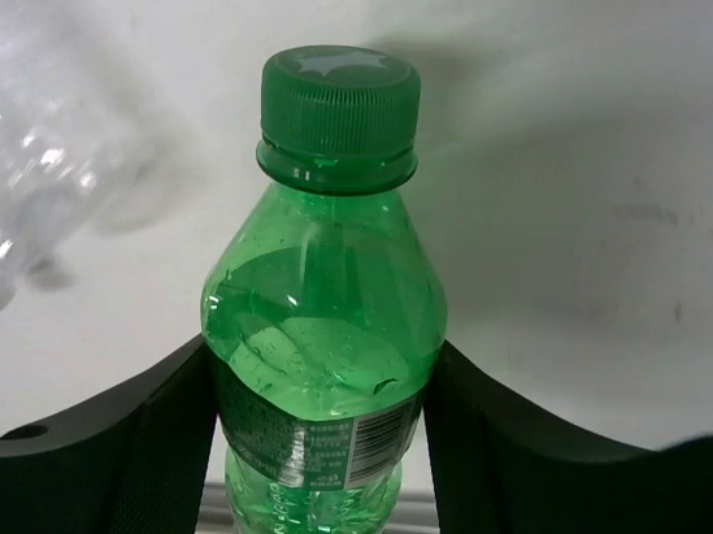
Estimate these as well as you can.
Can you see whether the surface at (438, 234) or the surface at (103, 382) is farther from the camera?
surface at (103, 382)

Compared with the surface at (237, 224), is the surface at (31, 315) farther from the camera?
Yes.

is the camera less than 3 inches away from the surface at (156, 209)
No.

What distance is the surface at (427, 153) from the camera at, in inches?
5

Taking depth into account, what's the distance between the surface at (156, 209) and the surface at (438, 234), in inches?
4

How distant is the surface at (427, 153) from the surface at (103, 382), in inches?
9

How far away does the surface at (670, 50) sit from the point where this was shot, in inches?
4

